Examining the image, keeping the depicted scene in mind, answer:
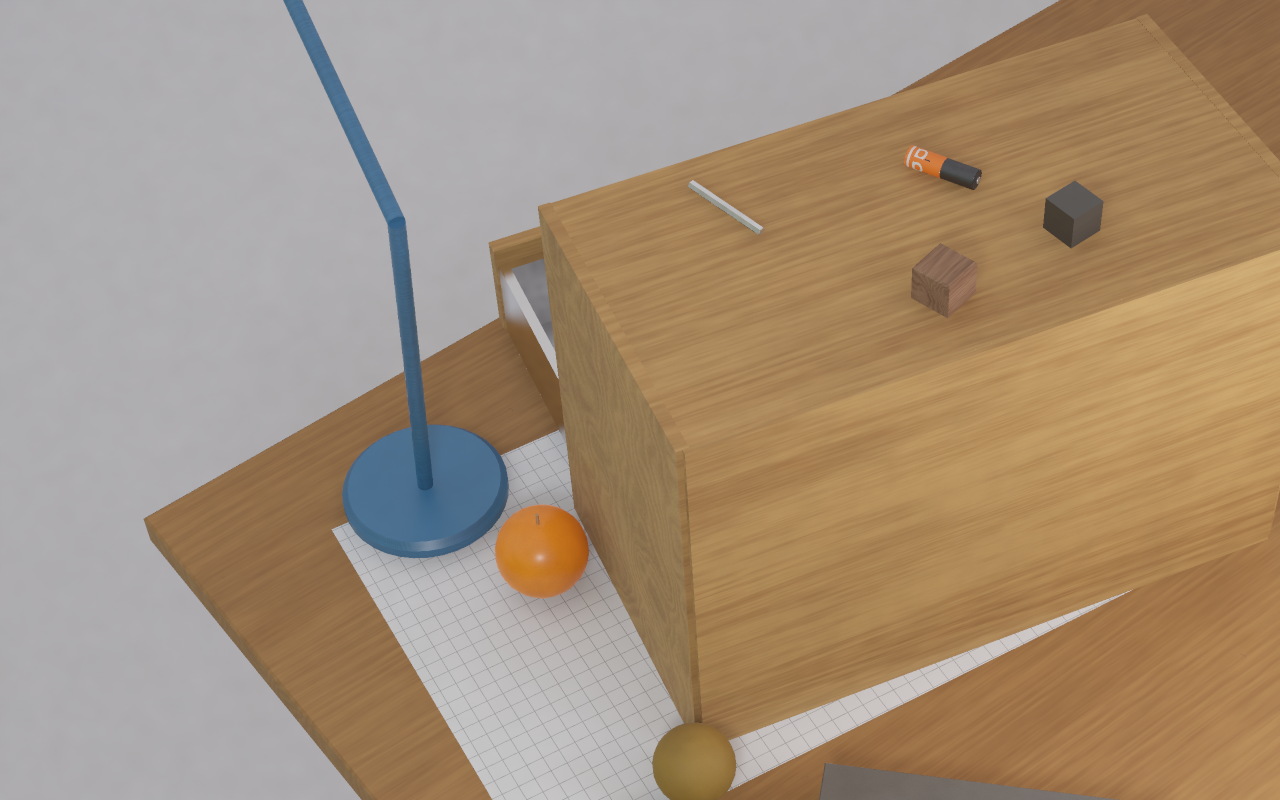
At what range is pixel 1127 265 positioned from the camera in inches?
59.08

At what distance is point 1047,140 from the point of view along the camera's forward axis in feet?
5.20

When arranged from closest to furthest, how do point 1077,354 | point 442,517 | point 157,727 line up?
point 1077,354, point 442,517, point 157,727

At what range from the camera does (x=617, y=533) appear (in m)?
1.67

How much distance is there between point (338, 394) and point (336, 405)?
0.064ft

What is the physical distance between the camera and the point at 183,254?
3324mm

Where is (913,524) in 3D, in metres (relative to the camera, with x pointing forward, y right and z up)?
(1.555, 0.178, -0.081)

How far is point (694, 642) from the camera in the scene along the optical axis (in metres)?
1.56

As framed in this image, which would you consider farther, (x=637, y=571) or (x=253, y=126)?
(x=253, y=126)

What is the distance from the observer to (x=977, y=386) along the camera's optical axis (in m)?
1.48

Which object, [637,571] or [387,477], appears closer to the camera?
[637,571]

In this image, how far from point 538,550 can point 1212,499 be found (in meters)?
0.48

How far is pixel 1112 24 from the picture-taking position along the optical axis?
2.14 meters

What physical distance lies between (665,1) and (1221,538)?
6.855ft

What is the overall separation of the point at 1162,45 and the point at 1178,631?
0.41 meters

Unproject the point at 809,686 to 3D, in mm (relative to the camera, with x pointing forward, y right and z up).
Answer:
(1640, 117, -197)

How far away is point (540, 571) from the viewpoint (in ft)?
5.57
